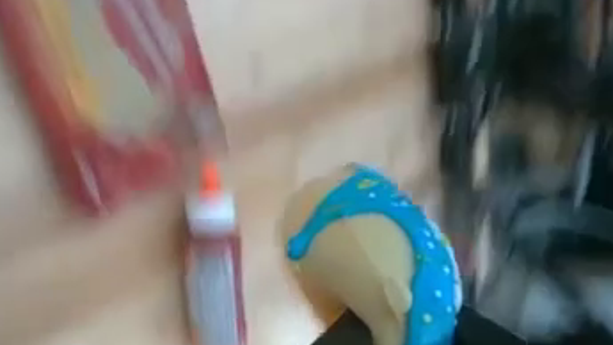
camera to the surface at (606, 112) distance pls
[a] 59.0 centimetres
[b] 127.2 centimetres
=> [a] 59.0 centimetres
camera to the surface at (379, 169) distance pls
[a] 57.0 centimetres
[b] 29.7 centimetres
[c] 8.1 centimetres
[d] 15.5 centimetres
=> [a] 57.0 centimetres
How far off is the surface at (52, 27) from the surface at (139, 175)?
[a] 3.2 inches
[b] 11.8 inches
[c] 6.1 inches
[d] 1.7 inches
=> [a] 3.2 inches
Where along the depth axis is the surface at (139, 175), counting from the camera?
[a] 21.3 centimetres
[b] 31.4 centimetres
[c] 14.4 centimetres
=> [b] 31.4 centimetres
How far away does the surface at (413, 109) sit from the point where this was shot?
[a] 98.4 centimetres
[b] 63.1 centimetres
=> [b] 63.1 centimetres
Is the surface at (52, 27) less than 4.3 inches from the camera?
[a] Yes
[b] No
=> [b] No
